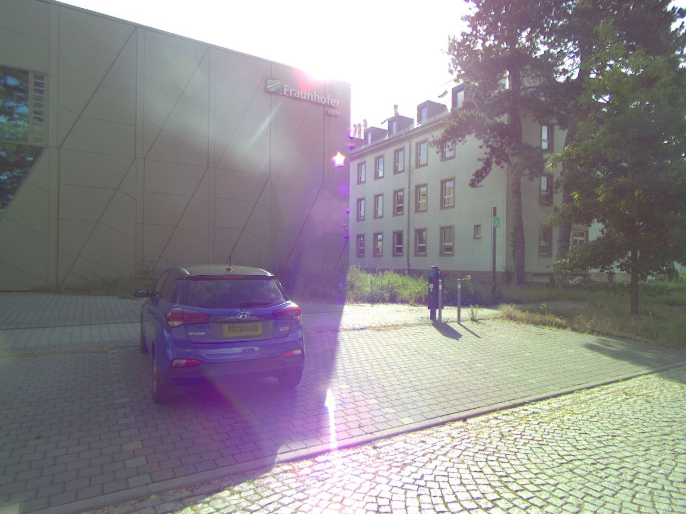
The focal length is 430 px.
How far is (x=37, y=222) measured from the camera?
48.7 feet

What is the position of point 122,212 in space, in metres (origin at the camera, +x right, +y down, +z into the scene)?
(-8.37, -1.61, 16.18)

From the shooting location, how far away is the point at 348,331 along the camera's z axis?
905cm

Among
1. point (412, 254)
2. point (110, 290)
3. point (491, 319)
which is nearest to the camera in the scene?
point (491, 319)

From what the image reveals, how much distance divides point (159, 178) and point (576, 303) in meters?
15.8

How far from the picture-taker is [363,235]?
41.4m

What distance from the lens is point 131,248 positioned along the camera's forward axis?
16.3m

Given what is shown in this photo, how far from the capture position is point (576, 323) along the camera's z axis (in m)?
10.6

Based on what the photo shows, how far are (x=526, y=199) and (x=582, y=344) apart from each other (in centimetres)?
2232

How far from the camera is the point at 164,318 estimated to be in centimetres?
444

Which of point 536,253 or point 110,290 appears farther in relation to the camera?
point 536,253

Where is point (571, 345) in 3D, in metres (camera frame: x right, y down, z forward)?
(4.47, 1.66, 8.29)

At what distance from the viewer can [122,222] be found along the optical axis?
16.2 metres

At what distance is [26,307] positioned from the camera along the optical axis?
10.5 metres

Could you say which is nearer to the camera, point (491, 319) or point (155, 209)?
point (491, 319)

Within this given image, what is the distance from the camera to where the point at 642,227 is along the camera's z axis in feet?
36.0

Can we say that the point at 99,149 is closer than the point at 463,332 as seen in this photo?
No

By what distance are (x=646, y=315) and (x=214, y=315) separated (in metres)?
11.4

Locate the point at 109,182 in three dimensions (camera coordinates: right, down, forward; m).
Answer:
(-8.76, -2.69, 15.98)

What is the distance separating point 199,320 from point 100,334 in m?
4.53

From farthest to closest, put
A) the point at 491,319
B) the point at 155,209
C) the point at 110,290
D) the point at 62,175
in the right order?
the point at 155,209, the point at 62,175, the point at 110,290, the point at 491,319

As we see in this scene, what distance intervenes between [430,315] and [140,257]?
11441 mm

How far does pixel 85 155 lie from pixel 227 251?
619 cm
